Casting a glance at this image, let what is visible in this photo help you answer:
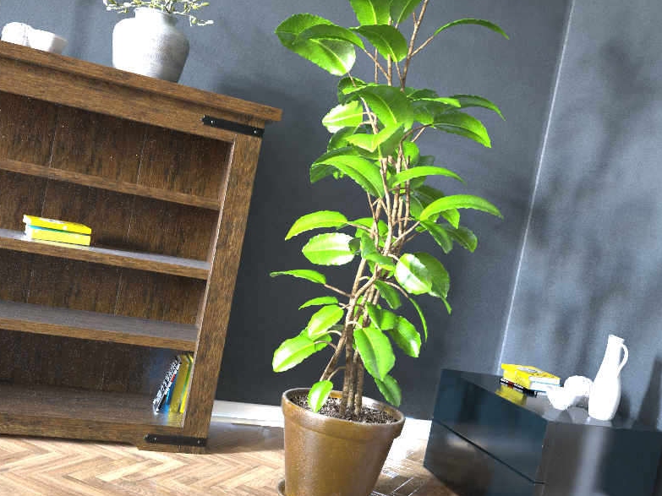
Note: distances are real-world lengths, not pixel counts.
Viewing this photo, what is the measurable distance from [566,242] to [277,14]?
1.47 m

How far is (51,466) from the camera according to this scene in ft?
7.02

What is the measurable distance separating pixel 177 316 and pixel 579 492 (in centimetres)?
152

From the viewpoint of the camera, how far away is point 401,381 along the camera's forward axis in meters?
3.20

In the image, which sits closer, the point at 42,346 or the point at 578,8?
the point at 42,346

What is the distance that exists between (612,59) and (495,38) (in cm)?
49

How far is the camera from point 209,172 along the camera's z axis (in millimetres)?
2798

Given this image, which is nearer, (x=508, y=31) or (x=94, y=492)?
(x=94, y=492)

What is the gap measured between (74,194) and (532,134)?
6.33 feet

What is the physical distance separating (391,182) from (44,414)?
1.29 metres

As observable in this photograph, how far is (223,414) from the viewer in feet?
9.63

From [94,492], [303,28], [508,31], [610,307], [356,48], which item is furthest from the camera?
[508,31]

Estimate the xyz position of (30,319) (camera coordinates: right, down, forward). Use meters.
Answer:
(-0.93, 0.22, 2.33)

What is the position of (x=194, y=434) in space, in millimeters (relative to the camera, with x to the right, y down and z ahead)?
(-452, 621, 2474)

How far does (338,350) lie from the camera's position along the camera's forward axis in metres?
2.16

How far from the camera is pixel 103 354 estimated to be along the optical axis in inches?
107

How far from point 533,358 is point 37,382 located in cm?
195

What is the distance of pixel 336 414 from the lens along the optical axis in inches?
86.7

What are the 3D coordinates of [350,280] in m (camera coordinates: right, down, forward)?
(0.08, 0.13, 3.08)

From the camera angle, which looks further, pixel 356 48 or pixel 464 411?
pixel 356 48

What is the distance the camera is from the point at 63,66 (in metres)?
2.20

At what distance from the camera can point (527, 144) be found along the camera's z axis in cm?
331

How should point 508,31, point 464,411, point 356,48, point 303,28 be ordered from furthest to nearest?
point 508,31 → point 356,48 → point 464,411 → point 303,28
